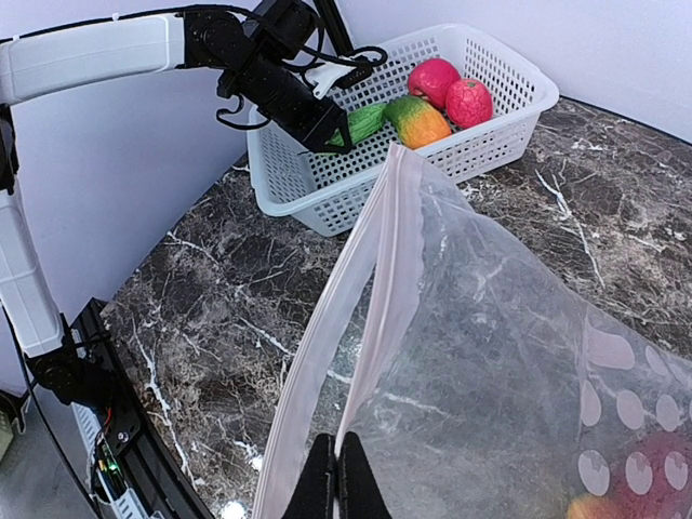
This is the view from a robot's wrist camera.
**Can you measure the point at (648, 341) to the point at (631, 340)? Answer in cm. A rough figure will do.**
2 centimeters

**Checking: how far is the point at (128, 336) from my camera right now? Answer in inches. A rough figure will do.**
19 inches

